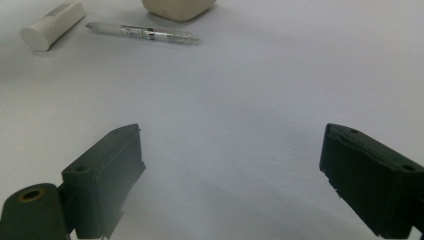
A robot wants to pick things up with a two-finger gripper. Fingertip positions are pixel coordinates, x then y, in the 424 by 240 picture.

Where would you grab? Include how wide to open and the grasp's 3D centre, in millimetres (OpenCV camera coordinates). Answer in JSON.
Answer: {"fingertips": [[117, 47], [142, 23]], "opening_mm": 55, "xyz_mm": [-93, -98, 249]}

